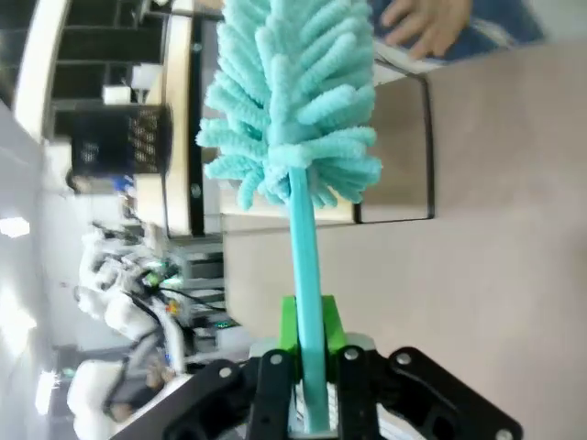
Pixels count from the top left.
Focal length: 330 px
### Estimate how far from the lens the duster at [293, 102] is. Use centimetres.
14

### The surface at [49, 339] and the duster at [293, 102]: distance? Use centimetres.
615

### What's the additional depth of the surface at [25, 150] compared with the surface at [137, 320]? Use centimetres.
269

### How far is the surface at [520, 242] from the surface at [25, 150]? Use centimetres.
552

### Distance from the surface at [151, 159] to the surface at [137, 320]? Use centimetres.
83

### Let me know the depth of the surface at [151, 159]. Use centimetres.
31

